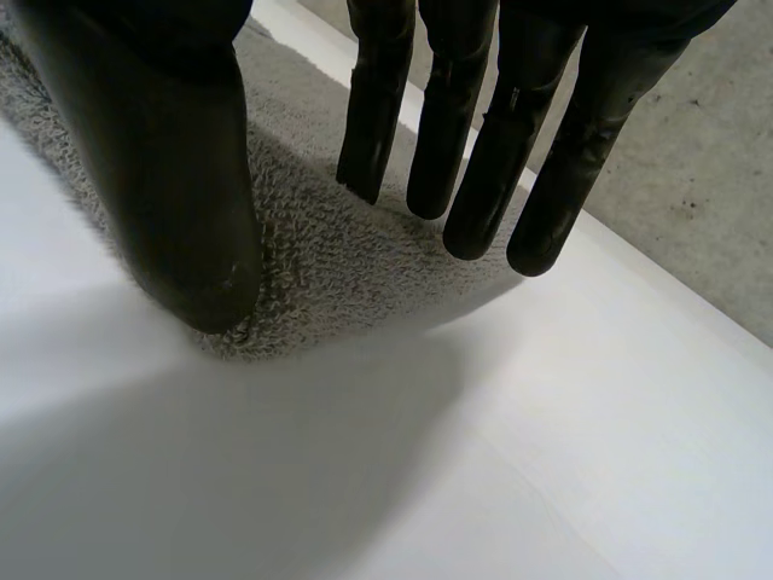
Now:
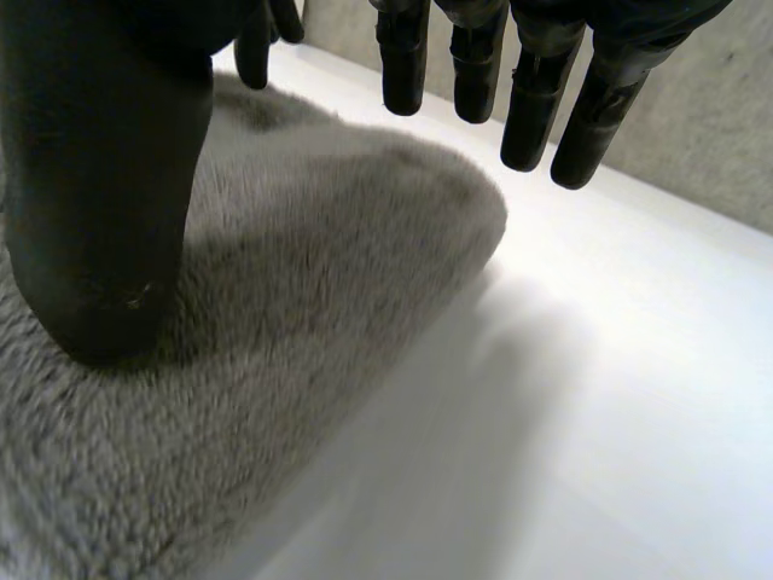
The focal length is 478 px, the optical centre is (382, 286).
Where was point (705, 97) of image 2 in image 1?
[631, 129]
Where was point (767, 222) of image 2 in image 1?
[658, 253]
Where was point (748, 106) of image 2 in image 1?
[663, 146]
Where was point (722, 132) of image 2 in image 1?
[639, 164]
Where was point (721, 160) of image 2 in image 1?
[633, 189]
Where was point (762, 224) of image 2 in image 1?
[654, 254]
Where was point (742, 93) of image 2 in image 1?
[660, 133]
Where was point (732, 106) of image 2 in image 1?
[651, 143]
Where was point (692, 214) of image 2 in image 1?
[599, 231]
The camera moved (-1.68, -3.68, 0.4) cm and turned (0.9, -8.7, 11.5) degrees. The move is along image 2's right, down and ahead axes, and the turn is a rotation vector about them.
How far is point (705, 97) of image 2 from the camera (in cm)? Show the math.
Same point in image 1: (631, 129)
Lens distortion: small
With the camera's turn undone = (631, 129) rotated by (-0.9, 8.7, -11.5) degrees = (689, 65)
Disparity in y = 65 - 97 = -32 px
Pixels from centre = 65 - 286 = -221 px
Depth = (focal length * move down - pixels from centre * move ahead) / disparity = (478 * (-3.68) - (-221) * 0.4) / (-32) = (-1759.04 - (-88.4)) / (-32) = -1670.64 / (-32) = 52.2 cm
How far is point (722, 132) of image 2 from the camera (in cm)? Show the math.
Same point in image 1: (639, 164)
Lens distortion: small
With the camera's turn undone = (639, 164) rotated by (-0.9, 8.7, -11.5) degrees = (707, 100)
Disparity in y = 100 - 132 = -32 px
Pixels from centre = 100 - 286 = -186 px
Depth = (focal length * move down - pixels from centre * move ahead) / disparity = (478 * (-3.68) - (-186) * 0.4) / (-32) = (-1759.04 - (-74.4)) / (-32) = -1684.64 / (-32) = 52.6 cm
